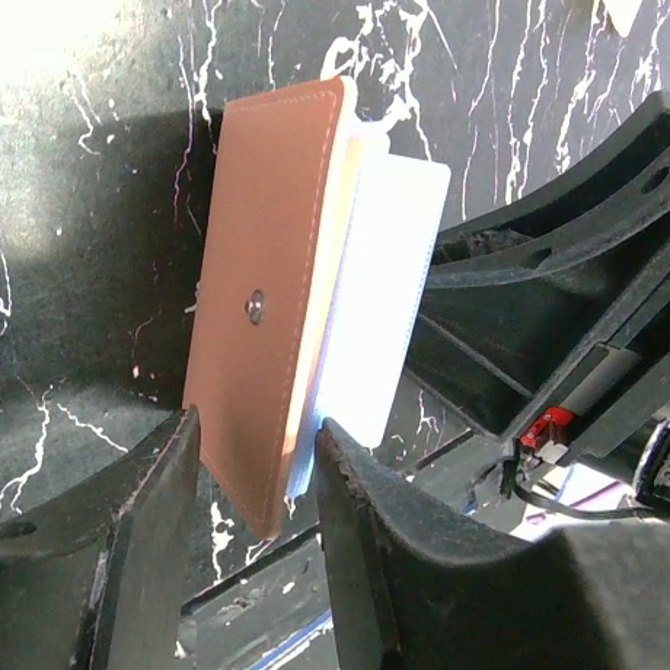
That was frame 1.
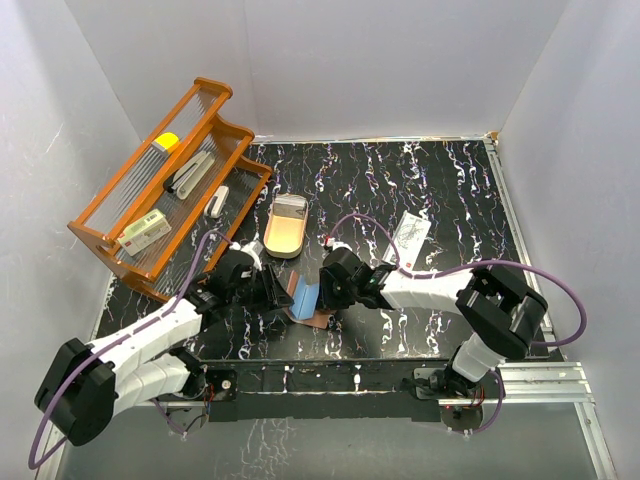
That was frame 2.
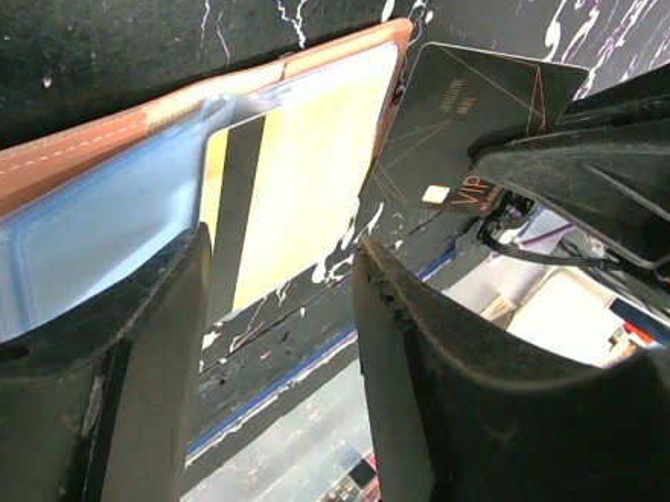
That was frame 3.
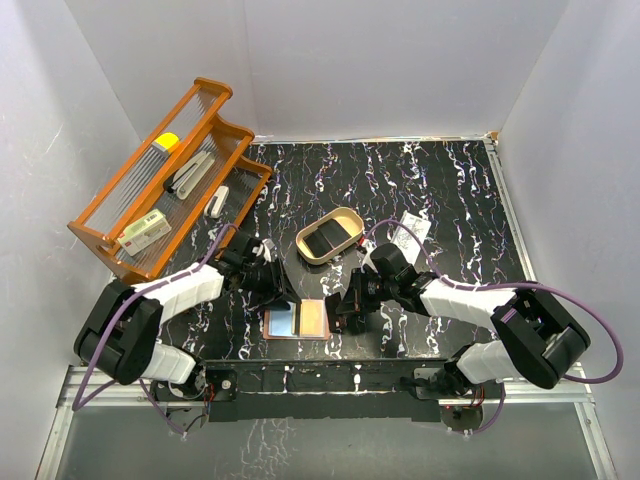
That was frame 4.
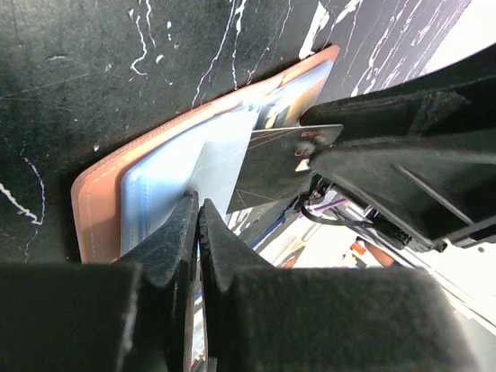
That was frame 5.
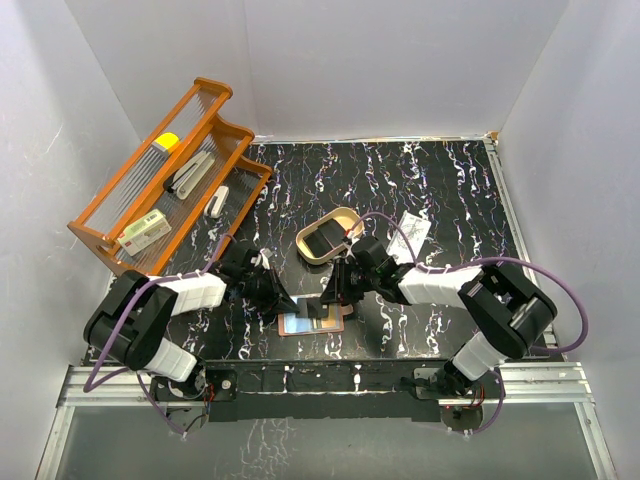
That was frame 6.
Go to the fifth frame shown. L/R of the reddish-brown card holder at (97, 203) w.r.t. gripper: Left
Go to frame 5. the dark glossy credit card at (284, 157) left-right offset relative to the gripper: Right: 41 mm
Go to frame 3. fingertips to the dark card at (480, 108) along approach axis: 63 mm
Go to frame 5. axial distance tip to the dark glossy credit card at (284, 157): 27 mm
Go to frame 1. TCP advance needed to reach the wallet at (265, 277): 30 mm
